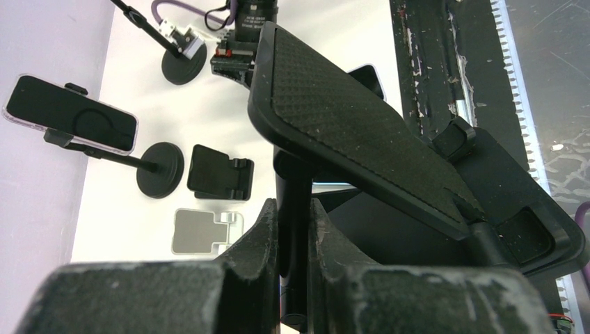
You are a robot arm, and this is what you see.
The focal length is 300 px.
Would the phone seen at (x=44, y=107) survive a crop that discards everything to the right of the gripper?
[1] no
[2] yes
2
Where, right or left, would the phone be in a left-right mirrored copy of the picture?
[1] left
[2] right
2
